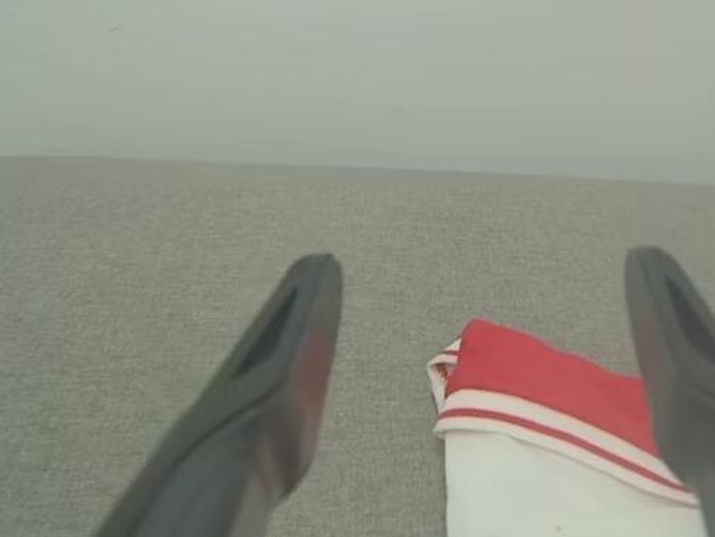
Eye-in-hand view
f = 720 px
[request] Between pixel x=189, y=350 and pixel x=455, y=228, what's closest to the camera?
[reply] Pixel x=189, y=350
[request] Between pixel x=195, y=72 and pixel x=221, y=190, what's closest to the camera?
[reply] Pixel x=221, y=190
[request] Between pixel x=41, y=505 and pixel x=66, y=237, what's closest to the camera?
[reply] Pixel x=41, y=505
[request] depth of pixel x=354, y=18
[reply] 61.8 centimetres
